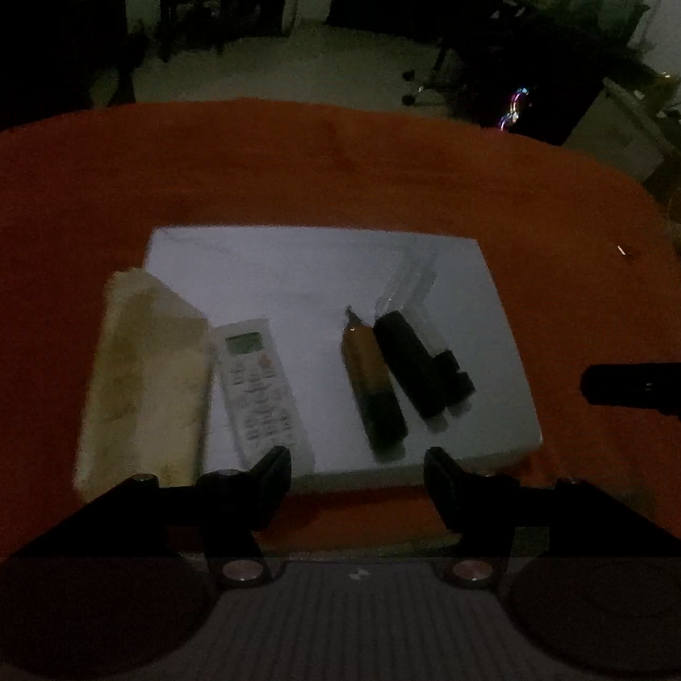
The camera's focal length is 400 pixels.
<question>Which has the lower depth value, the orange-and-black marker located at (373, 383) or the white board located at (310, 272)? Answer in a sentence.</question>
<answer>Between the orange-and-black marker located at (373, 383) and the white board located at (310, 272), the lens is nearest to the orange-and-black marker.</answer>
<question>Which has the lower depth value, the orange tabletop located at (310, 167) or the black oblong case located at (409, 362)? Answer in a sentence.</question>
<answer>Between the orange tabletop located at (310, 167) and the black oblong case located at (409, 362), the lens is nearest to the black oblong case.</answer>
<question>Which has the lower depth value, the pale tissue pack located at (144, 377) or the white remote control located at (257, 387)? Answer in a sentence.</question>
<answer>Between the pale tissue pack located at (144, 377) and the white remote control located at (257, 387), the lens is nearest to the pale tissue pack.</answer>
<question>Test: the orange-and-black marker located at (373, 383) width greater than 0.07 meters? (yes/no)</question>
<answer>no</answer>
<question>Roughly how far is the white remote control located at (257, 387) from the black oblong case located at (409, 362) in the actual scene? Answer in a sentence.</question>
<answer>distance from the white remote control located at (257, 387) to the black oblong case located at (409, 362) is roughly 4.6 inches</answer>
